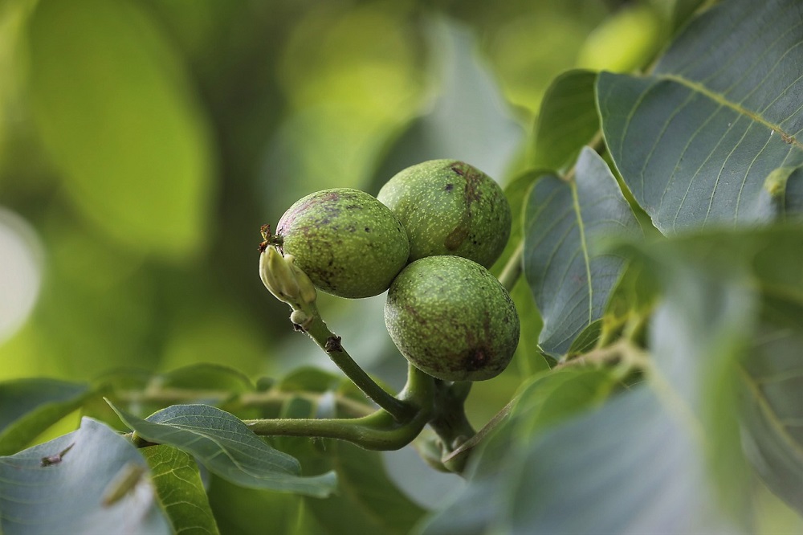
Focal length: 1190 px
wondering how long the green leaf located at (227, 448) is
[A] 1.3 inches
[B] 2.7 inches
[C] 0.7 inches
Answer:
[B] 2.7 inches
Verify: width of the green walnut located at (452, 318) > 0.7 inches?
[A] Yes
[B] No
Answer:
[A] Yes
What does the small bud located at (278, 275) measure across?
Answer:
0.3 inches
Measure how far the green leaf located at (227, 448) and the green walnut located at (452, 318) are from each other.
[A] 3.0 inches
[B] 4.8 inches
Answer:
[A] 3.0 inches
